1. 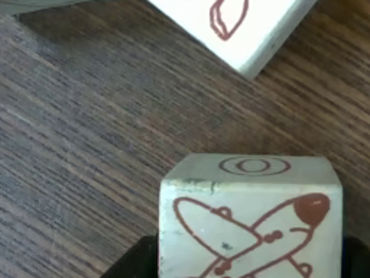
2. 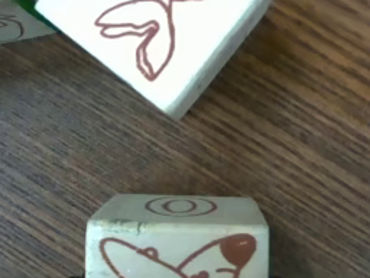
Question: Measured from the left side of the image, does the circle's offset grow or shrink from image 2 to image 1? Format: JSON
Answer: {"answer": "grow"}

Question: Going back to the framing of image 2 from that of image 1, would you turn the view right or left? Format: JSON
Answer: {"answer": "right"}

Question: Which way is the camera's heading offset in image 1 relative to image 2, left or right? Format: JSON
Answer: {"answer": "left"}

